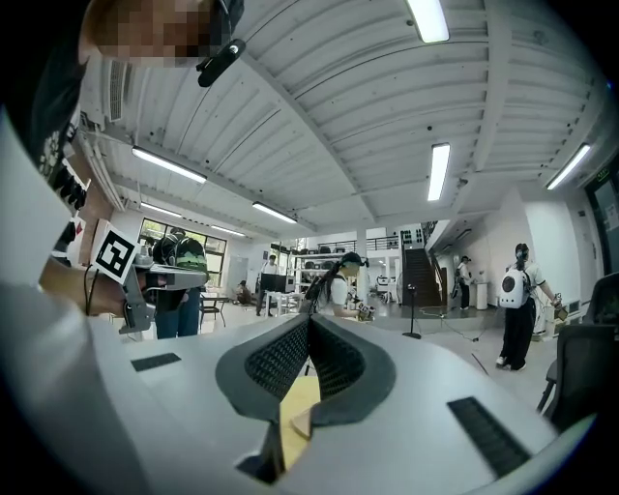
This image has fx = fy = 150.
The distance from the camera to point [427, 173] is 1901 mm.
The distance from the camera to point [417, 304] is 4169 mm.
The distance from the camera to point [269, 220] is 4657 mm.
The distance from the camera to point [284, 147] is 1806 mm.
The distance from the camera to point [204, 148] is 1705 mm.
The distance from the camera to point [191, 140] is 1511 mm.
